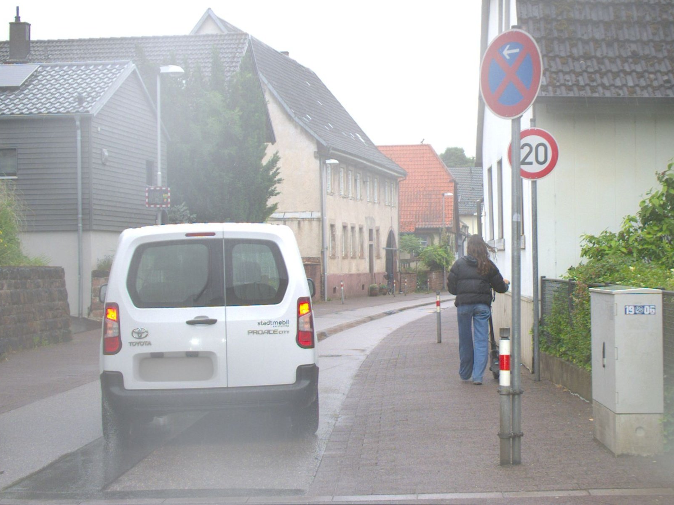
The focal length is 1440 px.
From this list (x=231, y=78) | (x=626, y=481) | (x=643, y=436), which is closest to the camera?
(x=626, y=481)

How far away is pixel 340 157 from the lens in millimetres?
65751

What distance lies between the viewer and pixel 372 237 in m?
74.5

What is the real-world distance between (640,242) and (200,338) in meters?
7.01

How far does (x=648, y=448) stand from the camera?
377 inches

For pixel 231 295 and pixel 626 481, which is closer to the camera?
pixel 626 481

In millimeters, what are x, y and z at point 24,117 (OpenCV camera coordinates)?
(-7674, -3295, 35471)

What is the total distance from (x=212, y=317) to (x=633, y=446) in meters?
3.43

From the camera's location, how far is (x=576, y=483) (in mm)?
8539

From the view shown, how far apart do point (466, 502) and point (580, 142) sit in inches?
402

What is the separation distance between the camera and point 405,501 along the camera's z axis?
8018 millimetres

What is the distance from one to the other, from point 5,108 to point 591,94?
2229 cm

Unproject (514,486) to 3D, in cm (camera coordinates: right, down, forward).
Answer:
(112, 146, 908)

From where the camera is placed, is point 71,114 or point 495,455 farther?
point 71,114

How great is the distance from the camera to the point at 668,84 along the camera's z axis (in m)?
17.4

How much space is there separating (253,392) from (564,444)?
7.90 feet

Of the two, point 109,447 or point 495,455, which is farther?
point 109,447

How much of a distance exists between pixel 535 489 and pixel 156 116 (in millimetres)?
32226

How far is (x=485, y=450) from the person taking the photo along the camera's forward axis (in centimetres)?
997

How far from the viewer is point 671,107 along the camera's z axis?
672 inches

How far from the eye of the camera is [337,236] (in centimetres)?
6500

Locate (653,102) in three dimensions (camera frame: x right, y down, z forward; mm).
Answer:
(3733, -1751, 16948)

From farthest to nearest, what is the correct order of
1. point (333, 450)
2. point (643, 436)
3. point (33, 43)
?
point (33, 43)
point (333, 450)
point (643, 436)
